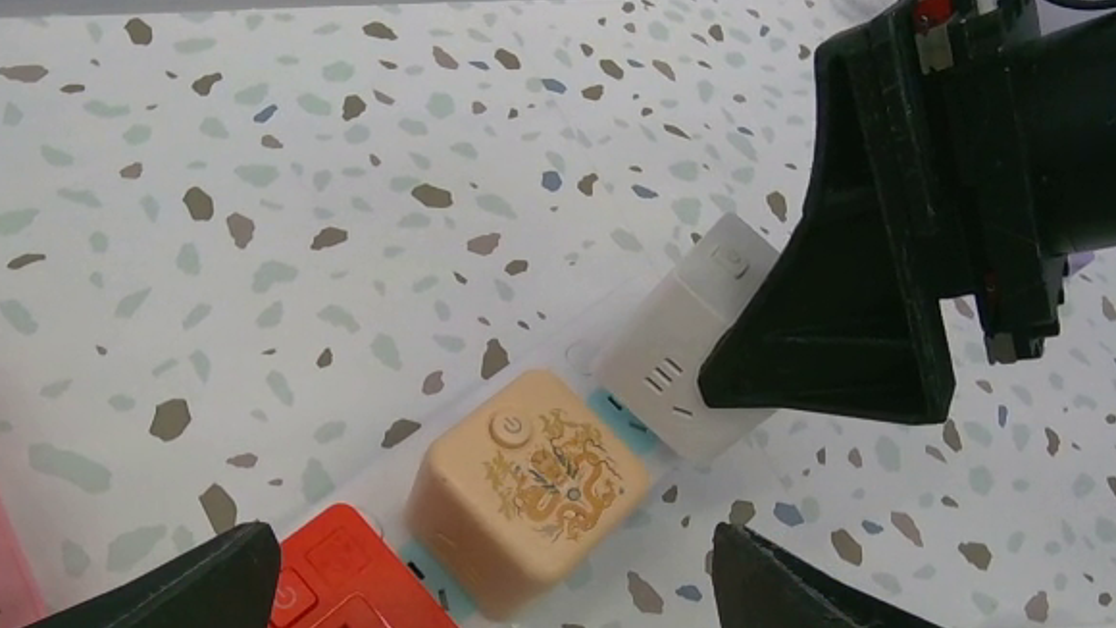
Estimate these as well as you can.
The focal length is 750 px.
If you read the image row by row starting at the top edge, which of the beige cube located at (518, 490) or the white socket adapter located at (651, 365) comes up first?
the white socket adapter
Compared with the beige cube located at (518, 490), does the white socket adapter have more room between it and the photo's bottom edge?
yes
